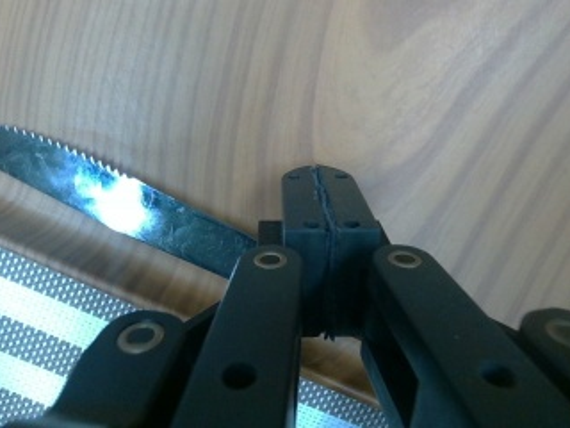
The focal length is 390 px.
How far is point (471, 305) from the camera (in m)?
0.062
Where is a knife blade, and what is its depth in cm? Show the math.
Location: (54, 168)
Endpoints: (81, 211), (104, 165)
Size in pixels = sqrt((104 - 81)**2 + (211 - 165)**2) = 51 px
Physical size ~ 1.5 cm
Distance = focal length * physical size / size in pixels = 390 * 1.5 / 51 = 11.5 cm
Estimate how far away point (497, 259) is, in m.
0.113
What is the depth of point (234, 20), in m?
0.102
